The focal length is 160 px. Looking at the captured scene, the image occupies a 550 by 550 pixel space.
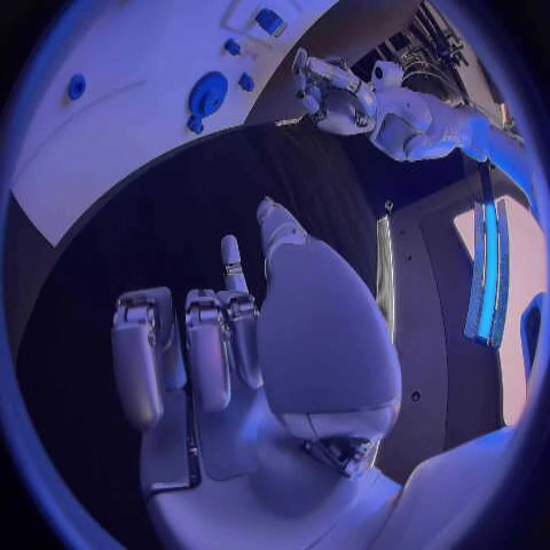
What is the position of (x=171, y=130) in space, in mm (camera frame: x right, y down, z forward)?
(-138, -161, 151)

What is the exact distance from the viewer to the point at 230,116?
0.235 meters

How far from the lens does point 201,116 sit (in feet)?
0.532

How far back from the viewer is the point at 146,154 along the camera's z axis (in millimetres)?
143

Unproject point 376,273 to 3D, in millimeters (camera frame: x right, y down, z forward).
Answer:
(1104, -7, 1393)

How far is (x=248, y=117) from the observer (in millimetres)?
285

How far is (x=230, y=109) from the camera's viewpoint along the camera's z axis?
21.8cm

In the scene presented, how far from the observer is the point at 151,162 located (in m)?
0.164

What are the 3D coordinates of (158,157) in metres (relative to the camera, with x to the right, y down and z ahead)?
(-0.170, -0.142, 0.171)

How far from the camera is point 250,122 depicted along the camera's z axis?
0.311 m

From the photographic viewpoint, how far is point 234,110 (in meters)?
0.227

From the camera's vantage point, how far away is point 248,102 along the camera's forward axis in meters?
0.235
